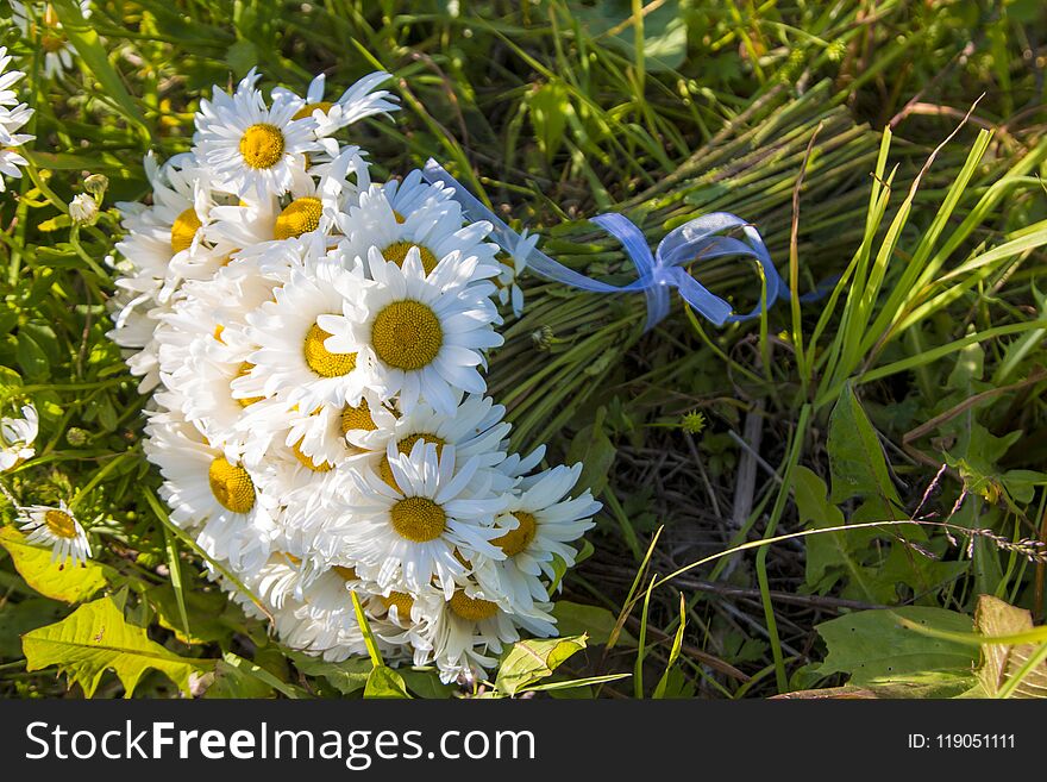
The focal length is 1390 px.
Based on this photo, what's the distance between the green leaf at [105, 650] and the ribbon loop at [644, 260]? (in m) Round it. 0.25 metres.
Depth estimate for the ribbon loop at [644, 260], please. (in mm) 541 millimetres.
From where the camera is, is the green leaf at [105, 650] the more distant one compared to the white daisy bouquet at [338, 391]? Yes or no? Yes.
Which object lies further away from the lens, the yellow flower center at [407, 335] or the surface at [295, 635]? The surface at [295, 635].
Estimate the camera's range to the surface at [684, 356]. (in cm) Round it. 61 centimetres.
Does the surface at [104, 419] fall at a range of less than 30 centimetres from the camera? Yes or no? No.
